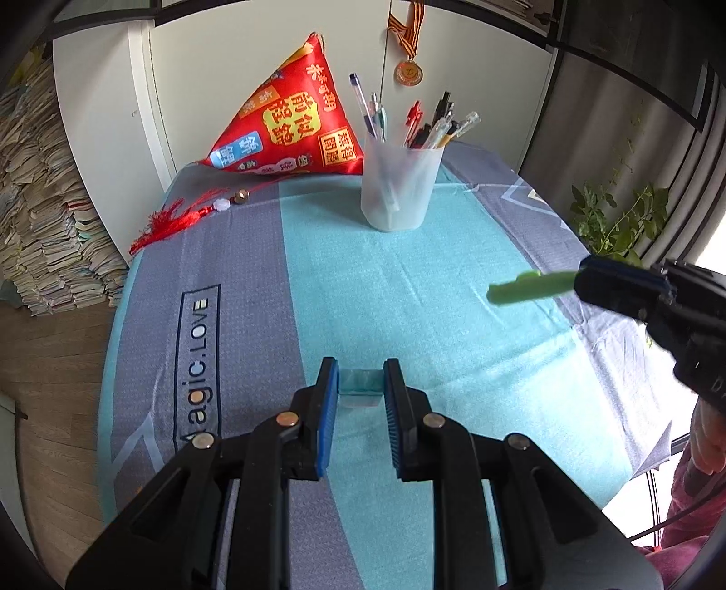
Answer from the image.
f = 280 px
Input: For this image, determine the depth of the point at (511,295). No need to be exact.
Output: 15 cm
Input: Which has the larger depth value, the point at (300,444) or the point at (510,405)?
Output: The point at (510,405)
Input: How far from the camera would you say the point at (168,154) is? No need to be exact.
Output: 48 cm
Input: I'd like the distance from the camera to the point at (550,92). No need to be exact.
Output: 56 cm
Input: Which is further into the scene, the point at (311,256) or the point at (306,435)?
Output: The point at (311,256)
